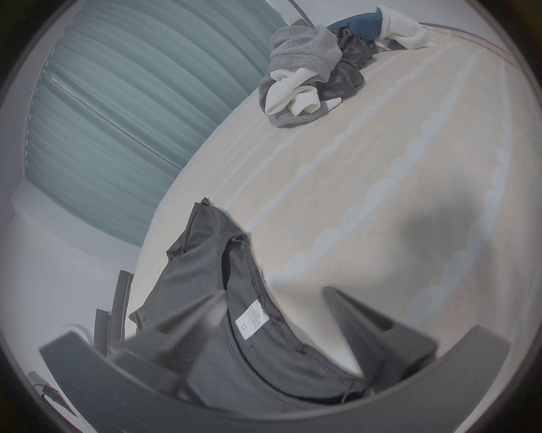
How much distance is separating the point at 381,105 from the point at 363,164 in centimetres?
9.9

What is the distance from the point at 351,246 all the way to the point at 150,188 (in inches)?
76.79

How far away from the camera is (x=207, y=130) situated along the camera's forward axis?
117.6 centimetres

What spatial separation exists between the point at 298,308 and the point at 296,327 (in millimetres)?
15

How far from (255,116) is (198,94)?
3.542 ft

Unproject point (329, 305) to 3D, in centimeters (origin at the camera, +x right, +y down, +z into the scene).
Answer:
(3.8, 5.8, 8.3)

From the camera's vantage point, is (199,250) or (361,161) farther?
(199,250)

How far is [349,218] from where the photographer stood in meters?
0.102

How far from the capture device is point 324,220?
11.4 centimetres

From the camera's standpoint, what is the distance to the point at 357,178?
11.0cm

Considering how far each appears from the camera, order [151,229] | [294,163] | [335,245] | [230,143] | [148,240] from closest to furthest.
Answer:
[335,245]
[294,163]
[230,143]
[148,240]
[151,229]

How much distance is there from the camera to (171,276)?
0.819ft

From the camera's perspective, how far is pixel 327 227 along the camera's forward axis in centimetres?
11.1

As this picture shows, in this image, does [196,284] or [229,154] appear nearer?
[196,284]

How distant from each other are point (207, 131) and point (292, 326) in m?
1.532

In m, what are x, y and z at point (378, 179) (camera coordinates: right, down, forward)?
(0.085, -0.029, 0.098)

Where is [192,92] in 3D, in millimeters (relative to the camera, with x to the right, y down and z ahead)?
(-667, -1048, 905)

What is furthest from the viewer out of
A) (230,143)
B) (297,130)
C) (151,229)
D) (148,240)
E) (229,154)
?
(151,229)

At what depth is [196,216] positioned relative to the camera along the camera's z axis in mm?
231

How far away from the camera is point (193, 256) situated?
0.732ft

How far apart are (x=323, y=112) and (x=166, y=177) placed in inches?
67.46

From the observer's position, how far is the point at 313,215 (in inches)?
4.84

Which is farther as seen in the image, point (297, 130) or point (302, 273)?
point (297, 130)
